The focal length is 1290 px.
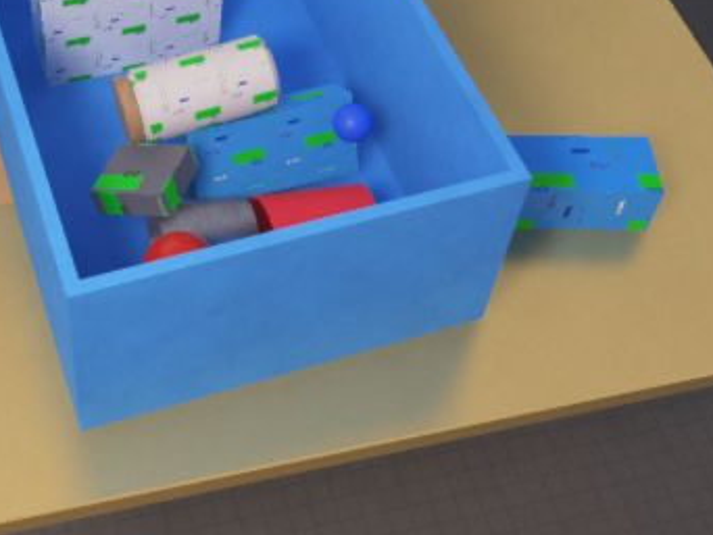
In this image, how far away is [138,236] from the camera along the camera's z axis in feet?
4.21

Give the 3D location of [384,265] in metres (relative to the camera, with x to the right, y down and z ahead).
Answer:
(0.023, -0.002, 1.126)

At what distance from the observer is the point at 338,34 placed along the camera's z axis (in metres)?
1.41

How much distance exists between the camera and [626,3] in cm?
156.2

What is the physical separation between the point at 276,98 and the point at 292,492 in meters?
0.93

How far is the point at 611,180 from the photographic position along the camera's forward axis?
4.320 feet

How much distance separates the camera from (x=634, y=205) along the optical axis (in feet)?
4.36

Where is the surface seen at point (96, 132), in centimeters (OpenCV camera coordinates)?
(-27.6, -14.3, 135.2)

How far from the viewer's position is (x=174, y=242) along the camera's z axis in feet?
3.70

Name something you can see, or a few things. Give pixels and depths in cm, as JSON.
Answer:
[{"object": "jar", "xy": [197, 90], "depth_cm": 119.5}, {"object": "ball", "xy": [353, 123], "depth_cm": 126.9}, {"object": "box", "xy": [144, 180], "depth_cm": 118.3}]

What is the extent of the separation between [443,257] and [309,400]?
0.18 metres

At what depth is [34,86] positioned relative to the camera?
1378 mm

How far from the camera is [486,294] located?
1.25 metres
